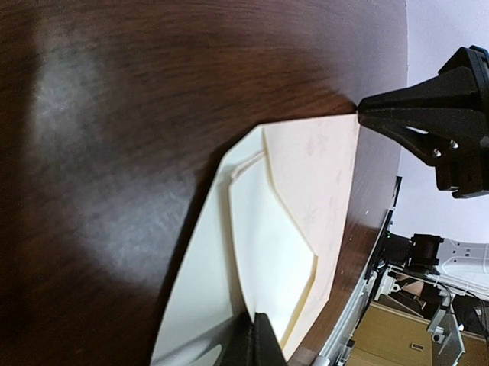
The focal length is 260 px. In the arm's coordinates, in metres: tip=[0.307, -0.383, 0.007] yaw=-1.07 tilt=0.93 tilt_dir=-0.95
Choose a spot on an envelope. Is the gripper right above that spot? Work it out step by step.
Envelope: pixel (262, 253)
Going straight down, the gripper lands at: (248, 321)
Gap right in the image ~ 0.005 m
Gap up in the image ~ 0.030 m
Image right, in the arm's axes = (cos(yaw), sin(yaw)) = (cos(-1.07), sin(-1.07)) = (0.480, -0.877)
Image up, in the arm's axes = (-sin(yaw), cos(yaw)) = (0.877, 0.480)
Move = gap right * image right + gap up * image up = 0.005 * (0.480, -0.877) + 0.030 * (0.877, 0.480) = (0.029, 0.010) m
New position = tip + move = (0.307, -0.383) + (0.029, 0.010) = (0.336, -0.373) m
Length of the move = sqrt(0.029**2 + 0.010**2) = 0.031 m
Lined up (within 0.02 m)? 0.031 >= 0.02, so no
